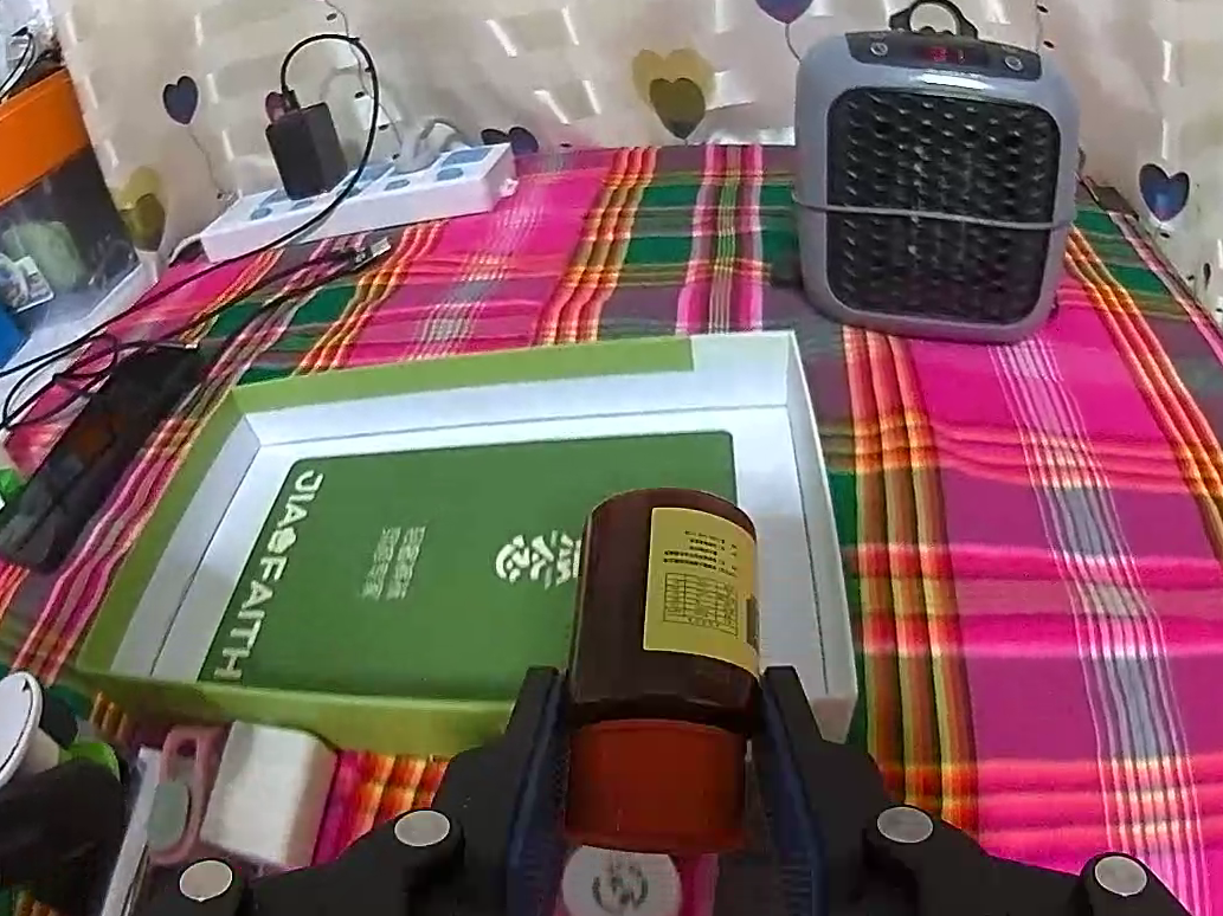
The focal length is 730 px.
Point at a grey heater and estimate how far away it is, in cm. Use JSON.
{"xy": [938, 152], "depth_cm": 24.0}
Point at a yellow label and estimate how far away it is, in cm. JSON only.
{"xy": [701, 573], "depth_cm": 11.2}
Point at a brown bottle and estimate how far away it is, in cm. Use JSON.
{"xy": [661, 681], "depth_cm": 10.2}
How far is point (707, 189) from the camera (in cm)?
44.1
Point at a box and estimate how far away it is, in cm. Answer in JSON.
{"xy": [155, 627], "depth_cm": 22.3}
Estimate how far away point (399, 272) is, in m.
0.398
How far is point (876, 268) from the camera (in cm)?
27.9
